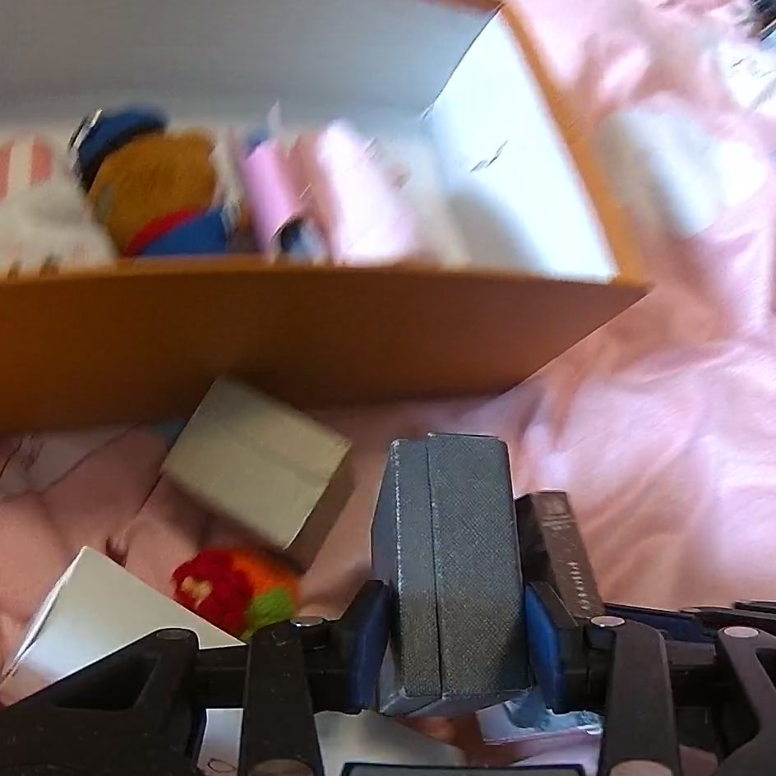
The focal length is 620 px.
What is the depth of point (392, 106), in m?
0.359
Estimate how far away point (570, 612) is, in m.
0.123
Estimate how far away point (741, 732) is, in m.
0.073
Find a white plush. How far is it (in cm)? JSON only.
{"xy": [42, 229], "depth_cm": 17.0}
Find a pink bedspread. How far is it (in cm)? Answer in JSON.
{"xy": [773, 430], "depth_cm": 28.5}
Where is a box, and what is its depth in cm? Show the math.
Position in the image: (261, 463)
Endpoints: (232, 519), (300, 413)
Apparent size = √((300 - 232)² + (519 - 413)²) = 126 px
True size ≈ 4.4 cm
Distance from the camera = focal length · true size / apparent size = 620 · 4.4 / 126 = 21.7 cm
